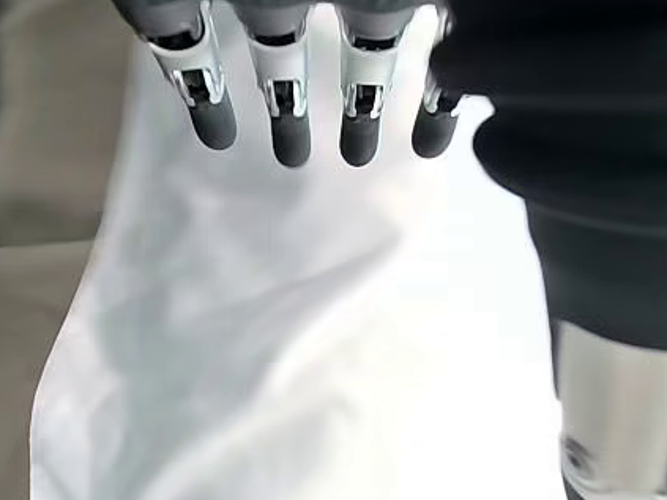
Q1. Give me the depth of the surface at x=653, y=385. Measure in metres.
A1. around 0.066 m

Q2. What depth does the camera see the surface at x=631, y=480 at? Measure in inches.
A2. around 3.0 in

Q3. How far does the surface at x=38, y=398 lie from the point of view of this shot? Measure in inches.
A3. around 11.5 in

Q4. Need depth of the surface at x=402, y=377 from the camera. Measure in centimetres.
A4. around 27.6 cm

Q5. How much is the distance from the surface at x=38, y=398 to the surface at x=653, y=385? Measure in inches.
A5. around 12.5 in

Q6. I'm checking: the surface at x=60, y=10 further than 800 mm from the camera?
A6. no

